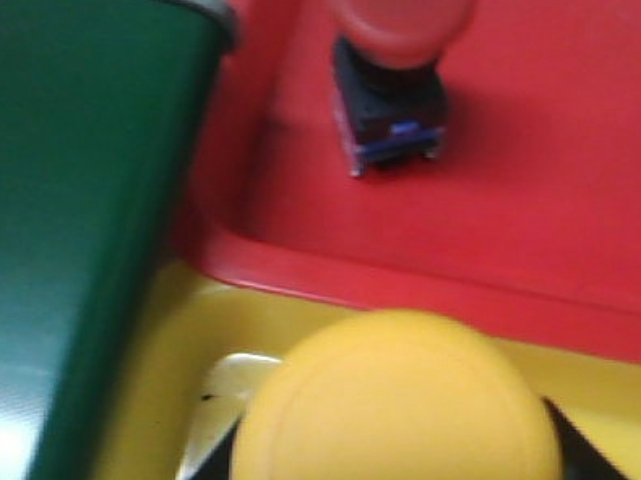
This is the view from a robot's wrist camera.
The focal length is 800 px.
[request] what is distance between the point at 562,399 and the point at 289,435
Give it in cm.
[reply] 16.8 cm
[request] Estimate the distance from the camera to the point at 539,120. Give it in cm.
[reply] 27.2 cm
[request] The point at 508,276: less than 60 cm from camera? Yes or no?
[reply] yes
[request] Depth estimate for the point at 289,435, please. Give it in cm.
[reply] 8.9 cm
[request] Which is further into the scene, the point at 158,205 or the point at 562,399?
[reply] the point at 562,399
